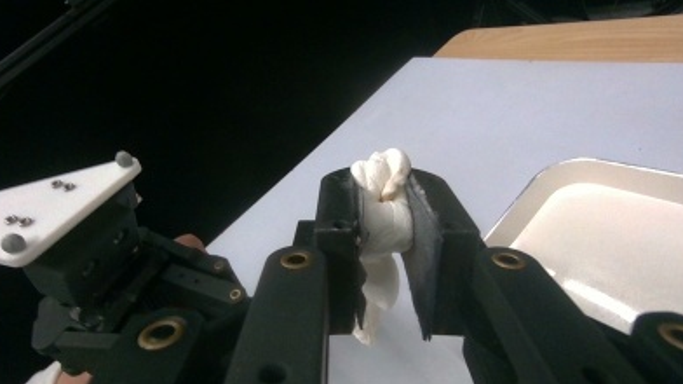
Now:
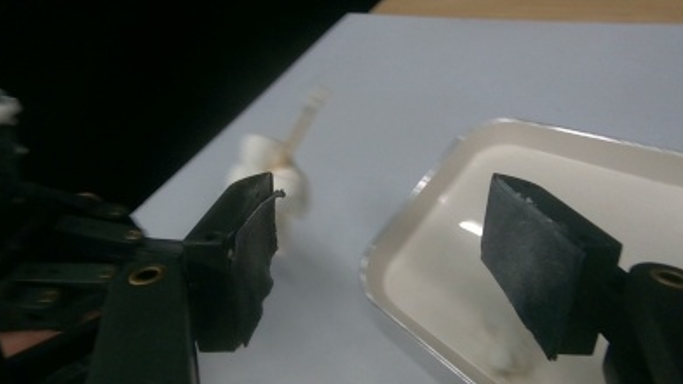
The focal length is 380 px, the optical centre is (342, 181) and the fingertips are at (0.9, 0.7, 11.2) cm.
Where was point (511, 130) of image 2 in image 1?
[591, 168]
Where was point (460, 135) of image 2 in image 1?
[538, 173]
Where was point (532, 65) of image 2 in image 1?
[607, 105]
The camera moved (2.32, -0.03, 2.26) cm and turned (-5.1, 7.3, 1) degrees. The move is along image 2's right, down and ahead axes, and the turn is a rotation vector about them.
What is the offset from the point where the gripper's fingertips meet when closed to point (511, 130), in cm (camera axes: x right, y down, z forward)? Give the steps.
Match in image 1: (591, 168)
Lens distortion: small, but the shift is too small to rely on once the turn is undone
Depth ~ 25.0 cm
Right of the camera = (x - centre x) * depth / focal length = (511 - 342) * 25.0 / 380 = 11.1 cm
Down from the camera = (y - centre y) * depth / focal length = (130 - 181) * 25.0 / 380 = -3.4 cm
Offset = (right, down, depth) - fingertips = (11.1, -3.4, 25.0) - (0.9, 0.7, 11.2) = (10.2, -4.1, 13.8) cm
Between the fingers? no
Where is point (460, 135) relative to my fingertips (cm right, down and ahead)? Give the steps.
Match in image 1: (538, 173)
Lens distortion: small
With the camera's turn undone = (538, 173) rotated by (5.1, -7.3, -1) degrees = (481, 137)
Disparity in x = 481 - 460 = 21 px
Pixels from centre = 481 - 342 = 139 px
Depth = (focal length * move right - pixels from centre * move ahead) / disparity = (380 * 2.32 - 139 * 2.26) / 21 = (881.6 - 314.14) / 21 = 567.46 / 21 = 27.0 cm
Right of the camera = (x - centre x) * depth / focal length = (460 - 342) * 27.0 / 380 = 8.4 cm
Down from the camera = (y - centre y) * depth / focal length = (135 - 181) * 27.0 / 380 = -3.3 cm
Offset = (right, down, depth) - fingertips = (8.4, -3.3, 27.0) - (0.9, 0.7, 11.2) = (7.5, -4.0, 15.8) cm
Between the fingers? no
